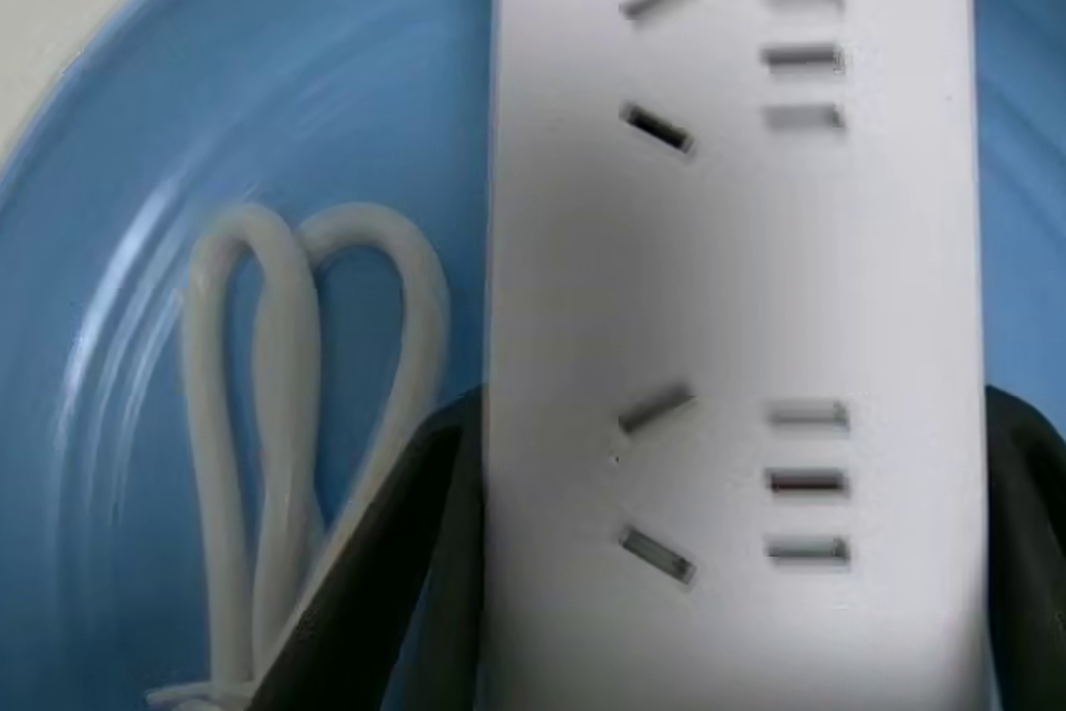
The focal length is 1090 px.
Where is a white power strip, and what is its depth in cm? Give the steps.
Pixel: (733, 398)
Edges: (488, 453), (983, 453)
Span in pixels = 983 - 488 = 495 px
Real span ≈ 4.9 cm
Distance = focal length * real span / span in pixels = 1090 * 4.9 / 495 = 10.8 cm
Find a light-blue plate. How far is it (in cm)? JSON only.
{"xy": [279, 83], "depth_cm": 17.6}
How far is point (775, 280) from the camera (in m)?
0.11
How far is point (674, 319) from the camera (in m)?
0.11
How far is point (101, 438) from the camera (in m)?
0.18
